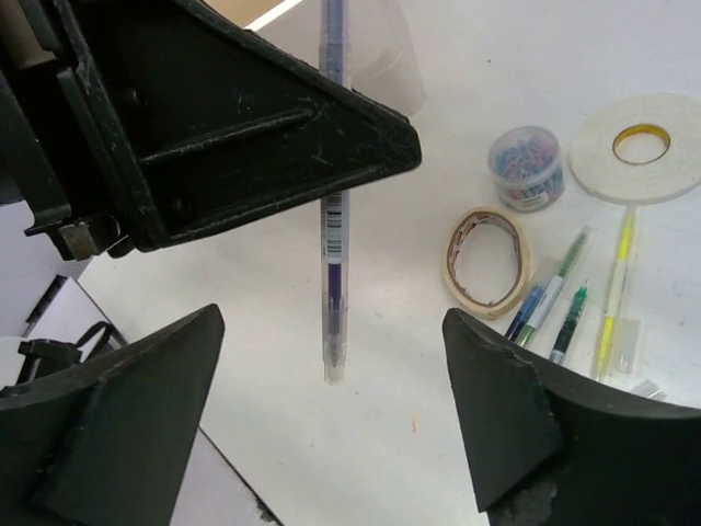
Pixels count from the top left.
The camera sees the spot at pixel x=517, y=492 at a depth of 88 mm.
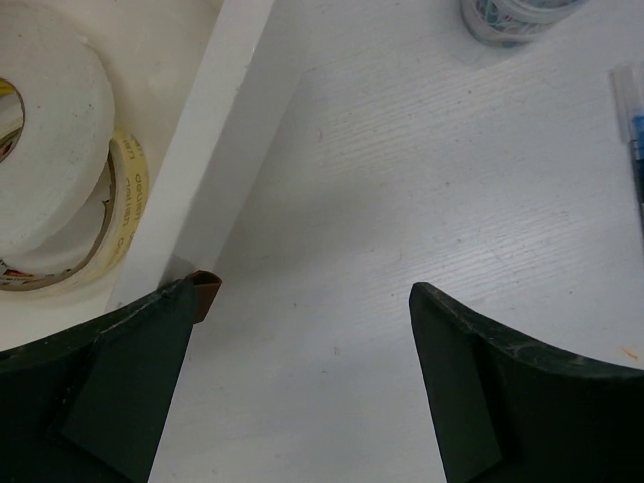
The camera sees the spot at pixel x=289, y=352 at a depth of 289 mm.
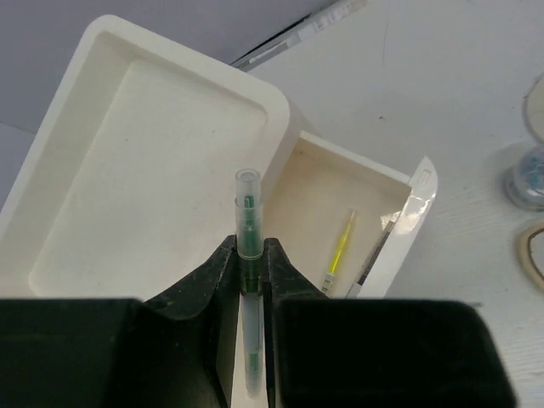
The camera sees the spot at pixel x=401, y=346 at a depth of 32 mm.
